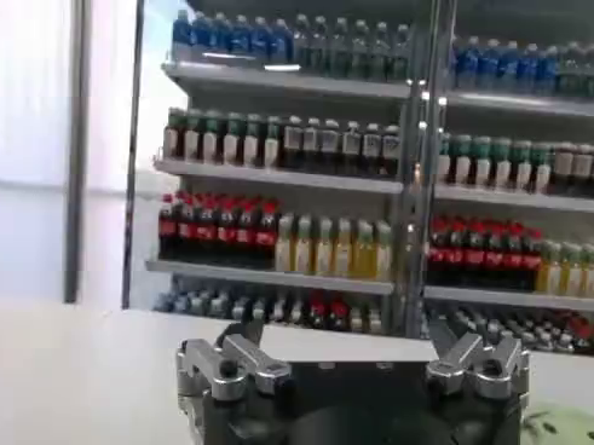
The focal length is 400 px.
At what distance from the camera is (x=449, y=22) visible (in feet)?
4.23

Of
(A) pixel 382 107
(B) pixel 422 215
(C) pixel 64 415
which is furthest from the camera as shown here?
(A) pixel 382 107

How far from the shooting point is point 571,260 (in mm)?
1377

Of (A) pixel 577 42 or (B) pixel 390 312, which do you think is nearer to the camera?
(B) pixel 390 312

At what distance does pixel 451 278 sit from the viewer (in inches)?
56.24

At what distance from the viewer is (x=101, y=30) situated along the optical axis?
2.07 metres

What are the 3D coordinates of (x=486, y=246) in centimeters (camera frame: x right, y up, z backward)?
(69.4, -8.6, -141.0)

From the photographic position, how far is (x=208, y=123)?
1479 mm

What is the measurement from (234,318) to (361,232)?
21.88 inches

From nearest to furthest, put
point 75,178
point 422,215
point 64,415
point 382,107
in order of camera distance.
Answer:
point 64,415 → point 422,215 → point 382,107 → point 75,178

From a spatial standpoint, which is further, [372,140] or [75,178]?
[75,178]

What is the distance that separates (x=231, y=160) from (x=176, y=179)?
46.4cm

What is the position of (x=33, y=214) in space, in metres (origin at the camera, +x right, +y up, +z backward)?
(-1.368, 0.040, -2.161)

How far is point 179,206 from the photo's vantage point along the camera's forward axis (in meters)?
1.49

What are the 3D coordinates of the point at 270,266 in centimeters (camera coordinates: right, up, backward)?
(-9.5, -16.1, -146.2)

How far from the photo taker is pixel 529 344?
4.517 feet

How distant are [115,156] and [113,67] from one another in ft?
1.47

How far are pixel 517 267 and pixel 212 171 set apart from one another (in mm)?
1158

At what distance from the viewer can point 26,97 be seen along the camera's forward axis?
2.11 m

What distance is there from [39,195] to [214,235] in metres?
1.26

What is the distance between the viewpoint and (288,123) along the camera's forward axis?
57.56 inches

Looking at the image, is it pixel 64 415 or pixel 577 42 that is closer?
pixel 64 415

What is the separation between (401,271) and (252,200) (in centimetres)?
63.0
